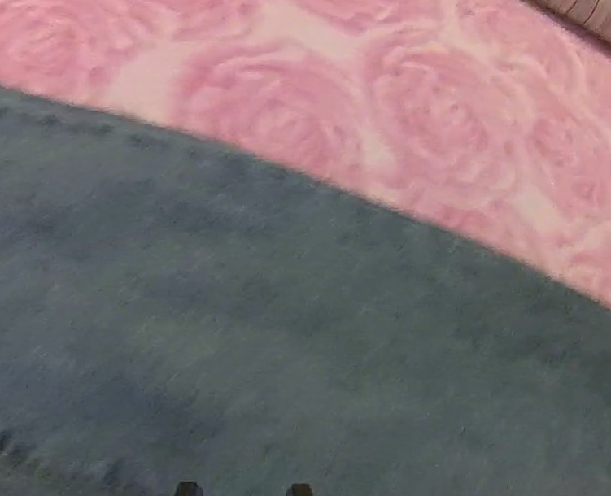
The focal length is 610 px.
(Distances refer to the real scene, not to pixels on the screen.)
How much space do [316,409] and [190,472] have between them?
5.8 cm

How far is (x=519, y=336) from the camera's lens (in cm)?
30.1

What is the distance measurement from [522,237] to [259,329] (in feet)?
0.622

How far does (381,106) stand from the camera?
0.371 m

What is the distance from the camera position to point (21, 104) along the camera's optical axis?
285mm

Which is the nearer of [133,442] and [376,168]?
[133,442]

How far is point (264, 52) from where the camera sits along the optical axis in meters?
0.363

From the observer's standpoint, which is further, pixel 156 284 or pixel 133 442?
pixel 156 284

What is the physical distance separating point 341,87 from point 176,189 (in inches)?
5.46

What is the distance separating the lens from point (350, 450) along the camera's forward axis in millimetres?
227

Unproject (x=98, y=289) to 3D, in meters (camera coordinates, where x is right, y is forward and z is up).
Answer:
(-0.083, 0.237, -0.015)

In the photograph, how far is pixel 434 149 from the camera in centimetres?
36.8

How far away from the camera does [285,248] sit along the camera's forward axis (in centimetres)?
28.1

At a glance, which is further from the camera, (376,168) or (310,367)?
(376,168)

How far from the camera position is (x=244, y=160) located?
1.006 ft

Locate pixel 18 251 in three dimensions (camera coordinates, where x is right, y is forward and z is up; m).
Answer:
(-0.118, 0.235, 0.002)

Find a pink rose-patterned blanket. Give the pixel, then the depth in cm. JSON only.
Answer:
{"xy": [260, 3], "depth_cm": 38.9}

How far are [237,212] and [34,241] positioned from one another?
0.094 meters
